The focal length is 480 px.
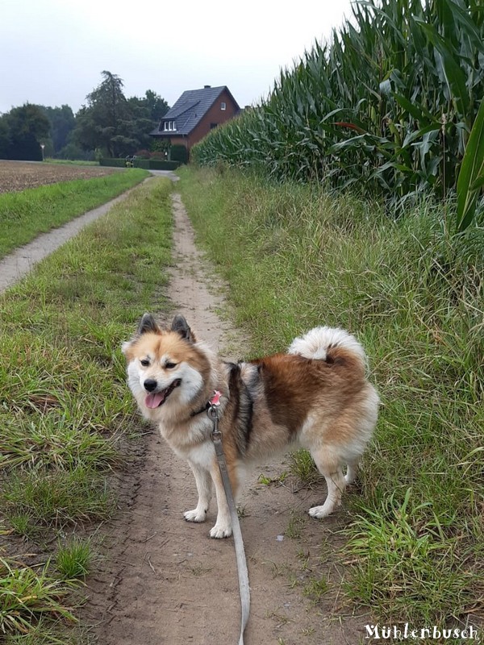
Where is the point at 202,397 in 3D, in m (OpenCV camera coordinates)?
(-0.24, 0.46, 2.95)

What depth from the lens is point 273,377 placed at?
3.12 metres

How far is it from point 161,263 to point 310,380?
6.68m

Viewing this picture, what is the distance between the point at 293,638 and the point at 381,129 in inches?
228

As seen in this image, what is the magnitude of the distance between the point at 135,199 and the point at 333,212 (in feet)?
39.8

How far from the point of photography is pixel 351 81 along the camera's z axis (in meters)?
6.98

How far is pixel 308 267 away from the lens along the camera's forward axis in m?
5.91

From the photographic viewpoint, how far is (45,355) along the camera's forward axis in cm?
418

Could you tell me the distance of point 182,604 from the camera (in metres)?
2.44

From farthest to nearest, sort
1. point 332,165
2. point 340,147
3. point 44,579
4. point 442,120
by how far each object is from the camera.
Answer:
1. point 332,165
2. point 340,147
3. point 442,120
4. point 44,579

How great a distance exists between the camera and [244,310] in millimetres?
6215

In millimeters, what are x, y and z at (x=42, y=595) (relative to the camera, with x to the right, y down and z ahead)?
(-910, 1245, 2205)

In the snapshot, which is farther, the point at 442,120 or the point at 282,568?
the point at 442,120

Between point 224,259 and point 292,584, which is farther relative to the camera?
point 224,259

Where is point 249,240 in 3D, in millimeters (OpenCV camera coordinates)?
(140, -1499, 8852)

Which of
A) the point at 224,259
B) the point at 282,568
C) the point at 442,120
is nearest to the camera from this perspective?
the point at 282,568

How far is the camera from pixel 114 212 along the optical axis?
1373cm

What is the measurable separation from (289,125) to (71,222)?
7.09 metres

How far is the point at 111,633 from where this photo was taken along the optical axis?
222 cm

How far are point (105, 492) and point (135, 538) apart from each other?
1.28 feet

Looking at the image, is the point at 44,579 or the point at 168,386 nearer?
the point at 44,579

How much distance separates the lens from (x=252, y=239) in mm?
8875

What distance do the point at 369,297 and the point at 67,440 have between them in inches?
108
